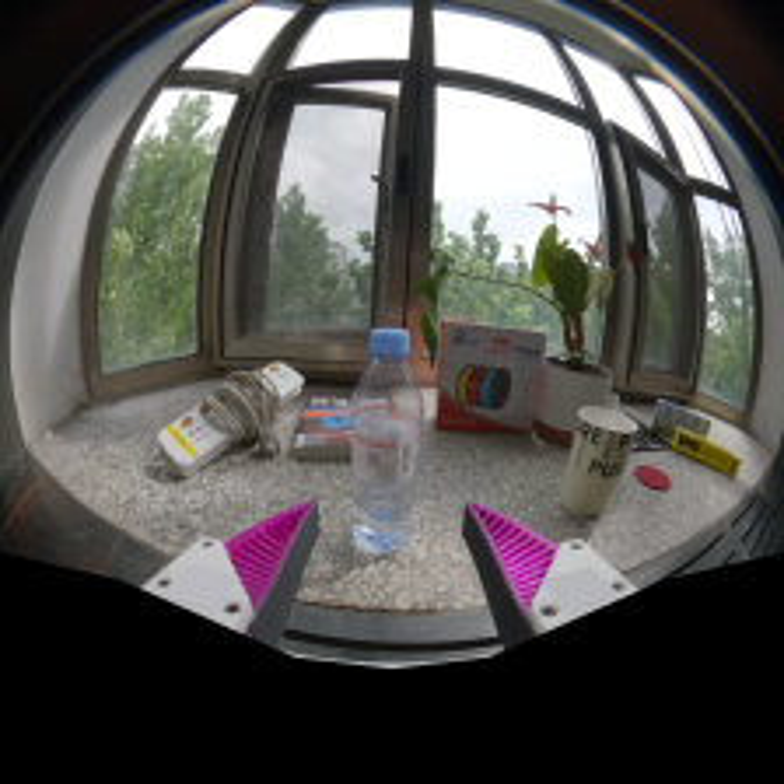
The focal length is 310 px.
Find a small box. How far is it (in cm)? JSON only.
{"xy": [488, 376], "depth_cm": 56.3}
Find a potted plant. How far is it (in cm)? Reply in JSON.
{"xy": [568, 281], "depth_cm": 47.0}
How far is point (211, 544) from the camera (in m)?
0.091
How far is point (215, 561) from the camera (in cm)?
8.0
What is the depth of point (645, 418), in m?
0.699
